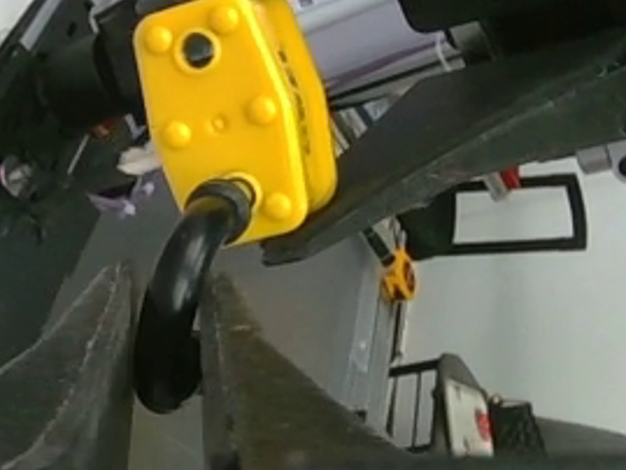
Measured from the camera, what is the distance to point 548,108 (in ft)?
0.606

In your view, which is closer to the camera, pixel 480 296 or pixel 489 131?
pixel 489 131

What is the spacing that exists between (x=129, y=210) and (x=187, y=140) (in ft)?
1.805

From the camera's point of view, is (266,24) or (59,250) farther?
(59,250)

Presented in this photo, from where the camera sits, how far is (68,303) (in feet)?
2.039

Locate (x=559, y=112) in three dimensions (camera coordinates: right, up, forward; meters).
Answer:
(0.048, 0.024, 0.186)

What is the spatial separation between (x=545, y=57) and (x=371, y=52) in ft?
2.438

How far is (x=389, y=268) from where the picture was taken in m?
1.115

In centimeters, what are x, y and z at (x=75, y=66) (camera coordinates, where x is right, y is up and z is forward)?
(-16.5, 11.7, 61.4)

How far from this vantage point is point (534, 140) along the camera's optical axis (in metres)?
0.187

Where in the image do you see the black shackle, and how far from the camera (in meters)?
(171, 301), 0.132 meters

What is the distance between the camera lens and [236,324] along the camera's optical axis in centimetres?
11.5

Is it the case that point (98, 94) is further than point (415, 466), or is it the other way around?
point (98, 94)

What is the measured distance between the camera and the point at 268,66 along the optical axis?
157 millimetres

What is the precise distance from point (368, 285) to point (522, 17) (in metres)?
0.858

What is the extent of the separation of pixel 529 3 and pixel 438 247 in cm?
171.8

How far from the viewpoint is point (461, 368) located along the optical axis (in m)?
2.478

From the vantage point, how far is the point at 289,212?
0.162 metres
